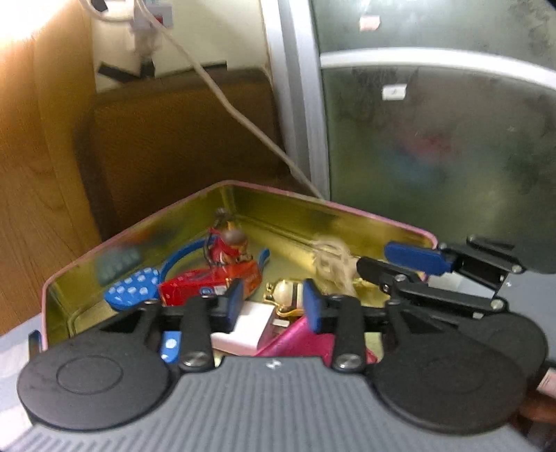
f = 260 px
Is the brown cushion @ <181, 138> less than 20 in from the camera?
yes

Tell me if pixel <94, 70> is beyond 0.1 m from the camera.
yes

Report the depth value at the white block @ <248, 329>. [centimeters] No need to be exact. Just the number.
19

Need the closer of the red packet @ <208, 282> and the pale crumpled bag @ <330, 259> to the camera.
red packet

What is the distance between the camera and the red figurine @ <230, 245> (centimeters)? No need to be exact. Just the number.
25

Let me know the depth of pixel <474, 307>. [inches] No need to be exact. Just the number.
4

